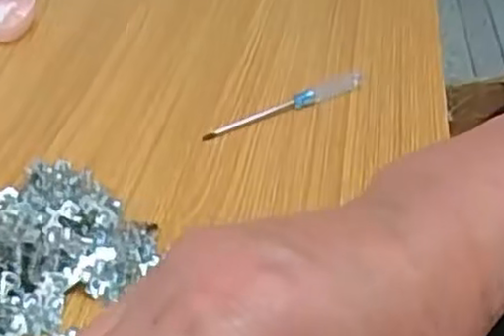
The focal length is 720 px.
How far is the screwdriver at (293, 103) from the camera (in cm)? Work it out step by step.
Edge pixels: (202, 136), (361, 79)
True span across the line of sight ≈ 11.3 cm
Apparent span = √((361 - 202)² + (136 - 79)²) = 169 px
Depth = focal length × true span / apparent span = 720 × 11.3 / 169 = 48.1 cm
